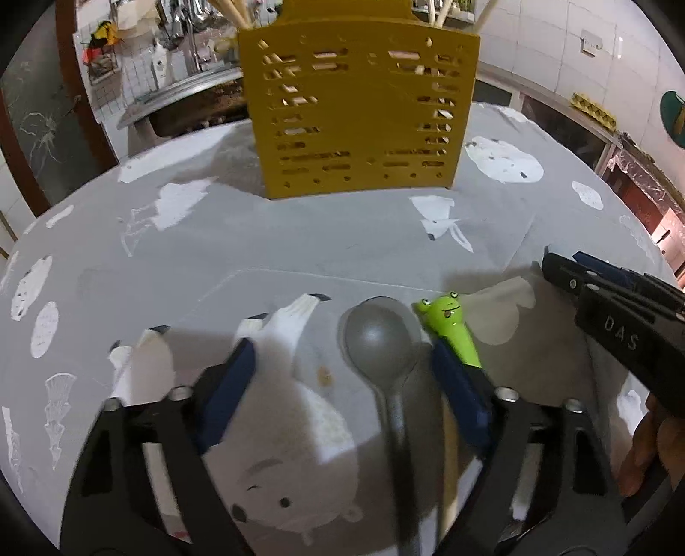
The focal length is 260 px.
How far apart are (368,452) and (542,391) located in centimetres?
9.6

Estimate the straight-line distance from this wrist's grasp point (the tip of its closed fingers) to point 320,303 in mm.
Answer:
22

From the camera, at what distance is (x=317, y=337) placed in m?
0.126

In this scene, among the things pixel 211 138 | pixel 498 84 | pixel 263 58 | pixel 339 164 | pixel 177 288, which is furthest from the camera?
pixel 498 84

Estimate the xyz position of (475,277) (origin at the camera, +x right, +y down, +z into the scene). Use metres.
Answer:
(0.079, 0.003, 0.145)

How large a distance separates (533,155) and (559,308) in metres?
0.238

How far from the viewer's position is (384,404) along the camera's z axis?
0.345ft

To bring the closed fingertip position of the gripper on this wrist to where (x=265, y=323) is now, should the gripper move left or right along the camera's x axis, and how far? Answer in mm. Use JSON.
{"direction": "left", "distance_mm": 40}

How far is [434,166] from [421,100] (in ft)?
0.183

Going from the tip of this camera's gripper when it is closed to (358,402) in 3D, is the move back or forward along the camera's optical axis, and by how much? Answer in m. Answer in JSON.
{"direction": "back", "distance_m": 0.024}

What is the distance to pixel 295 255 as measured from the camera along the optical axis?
157 mm

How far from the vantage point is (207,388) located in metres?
0.071

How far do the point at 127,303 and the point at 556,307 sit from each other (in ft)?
0.940

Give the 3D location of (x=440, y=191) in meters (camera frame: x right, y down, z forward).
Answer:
(0.078, -0.064, 0.194)

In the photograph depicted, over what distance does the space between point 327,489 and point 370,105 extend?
0.206 m

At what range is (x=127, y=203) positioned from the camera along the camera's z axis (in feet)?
0.665

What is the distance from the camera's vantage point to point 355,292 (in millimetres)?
141

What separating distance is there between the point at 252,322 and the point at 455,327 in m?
0.102

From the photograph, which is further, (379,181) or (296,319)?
(379,181)

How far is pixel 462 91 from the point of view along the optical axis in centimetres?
13.5

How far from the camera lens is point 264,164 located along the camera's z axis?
17.0 cm

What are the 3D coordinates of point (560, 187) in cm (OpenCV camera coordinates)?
(24.6, -9.6, 21.1)

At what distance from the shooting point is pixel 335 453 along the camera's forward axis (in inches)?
3.64

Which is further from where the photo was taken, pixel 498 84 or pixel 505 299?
pixel 498 84

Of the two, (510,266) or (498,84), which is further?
(498,84)

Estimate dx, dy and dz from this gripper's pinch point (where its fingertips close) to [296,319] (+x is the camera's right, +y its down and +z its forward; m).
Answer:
(-0.023, -0.011, 0.001)

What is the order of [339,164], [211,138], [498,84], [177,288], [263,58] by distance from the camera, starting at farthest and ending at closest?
[498,84]
[211,138]
[339,164]
[177,288]
[263,58]
